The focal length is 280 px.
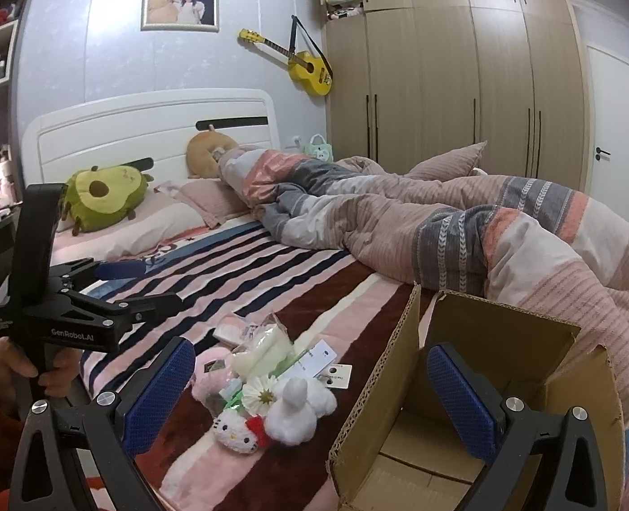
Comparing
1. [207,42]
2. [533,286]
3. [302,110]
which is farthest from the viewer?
[302,110]

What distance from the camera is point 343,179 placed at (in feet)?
2.757

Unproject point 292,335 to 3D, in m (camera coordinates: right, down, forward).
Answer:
(-0.035, 0.127, 0.425)

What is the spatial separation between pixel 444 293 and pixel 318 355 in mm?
202

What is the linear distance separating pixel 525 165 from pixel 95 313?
217.5 centimetres

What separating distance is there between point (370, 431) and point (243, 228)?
0.866m

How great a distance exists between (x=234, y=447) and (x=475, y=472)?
10.32 inches

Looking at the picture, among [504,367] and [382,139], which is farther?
[382,139]

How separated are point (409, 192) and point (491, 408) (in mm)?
690

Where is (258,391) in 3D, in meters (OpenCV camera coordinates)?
(-0.065, 0.159, 0.292)

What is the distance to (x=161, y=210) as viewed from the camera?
887 millimetres

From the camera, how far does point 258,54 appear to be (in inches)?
59.20

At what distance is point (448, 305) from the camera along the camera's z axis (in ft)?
0.624

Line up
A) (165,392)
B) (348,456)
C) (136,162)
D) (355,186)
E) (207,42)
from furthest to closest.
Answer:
(207,42) > (136,162) > (355,186) > (348,456) > (165,392)

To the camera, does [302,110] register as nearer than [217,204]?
No

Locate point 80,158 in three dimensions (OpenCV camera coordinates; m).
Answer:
(-0.957, -0.409, 0.782)

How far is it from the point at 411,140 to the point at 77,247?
213.5 centimetres

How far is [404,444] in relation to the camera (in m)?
0.236

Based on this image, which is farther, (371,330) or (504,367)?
(371,330)

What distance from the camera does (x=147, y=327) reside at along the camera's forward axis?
0.453 metres

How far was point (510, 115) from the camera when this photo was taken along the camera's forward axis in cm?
136.3

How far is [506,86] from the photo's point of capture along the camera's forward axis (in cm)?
128.0

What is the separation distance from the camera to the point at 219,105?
1.305m
